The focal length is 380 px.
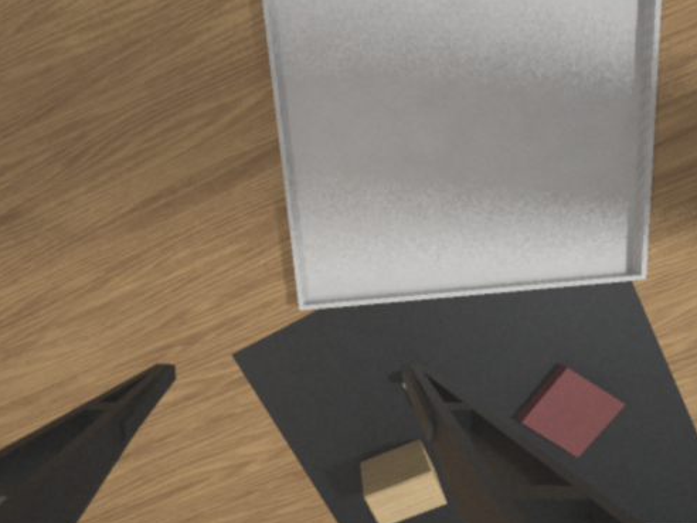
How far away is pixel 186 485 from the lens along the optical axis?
0.358 metres

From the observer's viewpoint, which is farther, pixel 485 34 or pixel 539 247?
pixel 539 247

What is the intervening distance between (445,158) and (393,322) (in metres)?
0.142

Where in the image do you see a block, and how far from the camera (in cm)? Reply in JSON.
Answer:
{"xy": [401, 484], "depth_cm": 31.7}

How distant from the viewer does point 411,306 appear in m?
0.332

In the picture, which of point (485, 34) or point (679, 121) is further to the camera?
point (679, 121)

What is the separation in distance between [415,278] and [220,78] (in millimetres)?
224

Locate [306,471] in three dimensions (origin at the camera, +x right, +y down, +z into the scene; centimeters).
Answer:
(-4.0, 19.8, 35.9)

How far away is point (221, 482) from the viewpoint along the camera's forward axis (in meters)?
0.358

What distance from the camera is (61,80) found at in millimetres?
281

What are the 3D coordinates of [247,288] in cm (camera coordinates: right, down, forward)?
(-8.8, 2.3, 32.2)

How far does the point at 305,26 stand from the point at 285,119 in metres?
0.069

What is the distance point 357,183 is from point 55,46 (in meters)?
0.260

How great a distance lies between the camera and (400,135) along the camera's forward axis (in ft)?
0.986

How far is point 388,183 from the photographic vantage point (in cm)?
30.7

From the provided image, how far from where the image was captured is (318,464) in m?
0.358

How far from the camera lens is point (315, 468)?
0.359 m

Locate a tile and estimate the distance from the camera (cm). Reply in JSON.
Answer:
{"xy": [570, 410], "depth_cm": 34.8}

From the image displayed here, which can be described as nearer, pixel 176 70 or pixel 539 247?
pixel 176 70

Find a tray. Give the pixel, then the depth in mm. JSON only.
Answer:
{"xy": [466, 107], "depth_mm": 299}
